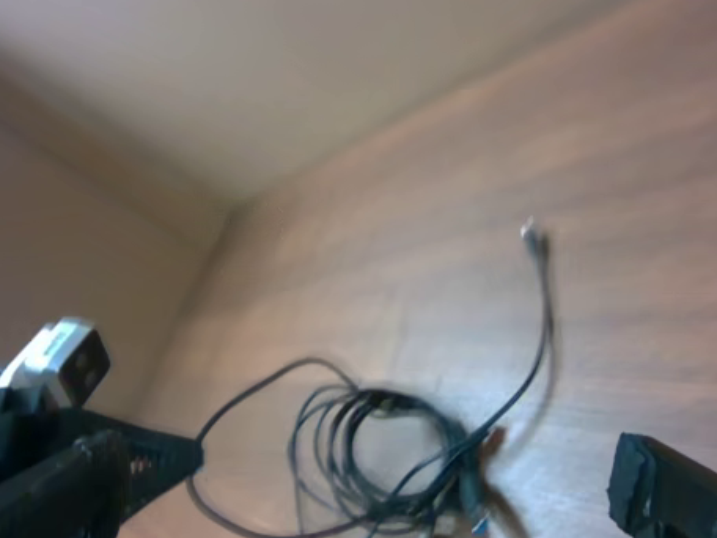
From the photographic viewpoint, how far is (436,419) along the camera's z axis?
37.9 centimetres

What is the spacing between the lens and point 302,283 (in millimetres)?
669

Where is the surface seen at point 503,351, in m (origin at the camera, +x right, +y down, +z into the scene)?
(0.106, 0.060, 0.366)

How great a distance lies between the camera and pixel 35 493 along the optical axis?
0.07m

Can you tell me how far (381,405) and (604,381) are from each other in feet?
0.62

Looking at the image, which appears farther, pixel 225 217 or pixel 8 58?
pixel 225 217

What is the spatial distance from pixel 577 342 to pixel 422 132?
0.39 m

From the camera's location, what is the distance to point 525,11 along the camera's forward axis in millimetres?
521

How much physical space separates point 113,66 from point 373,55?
0.45 m

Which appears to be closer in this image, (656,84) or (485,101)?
(656,84)

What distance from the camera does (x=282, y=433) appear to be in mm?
523

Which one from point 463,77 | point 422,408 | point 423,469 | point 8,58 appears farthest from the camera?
point 8,58

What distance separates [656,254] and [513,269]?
10.9 centimetres

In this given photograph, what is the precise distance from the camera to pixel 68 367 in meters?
0.32

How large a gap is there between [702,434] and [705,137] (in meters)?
0.20

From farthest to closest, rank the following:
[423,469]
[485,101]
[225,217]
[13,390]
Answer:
[225,217] > [485,101] > [423,469] > [13,390]

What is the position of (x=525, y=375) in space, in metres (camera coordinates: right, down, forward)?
(0.114, 0.072, 0.342)

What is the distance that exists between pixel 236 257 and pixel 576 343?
2.302ft

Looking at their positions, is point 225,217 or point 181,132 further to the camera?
point 225,217

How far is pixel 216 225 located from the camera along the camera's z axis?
1.06 m

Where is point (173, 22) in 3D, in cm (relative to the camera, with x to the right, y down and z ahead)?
(-24.9, -33.3, 69.7)

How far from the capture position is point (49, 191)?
2.914 ft

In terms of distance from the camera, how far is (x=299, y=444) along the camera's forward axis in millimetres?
492
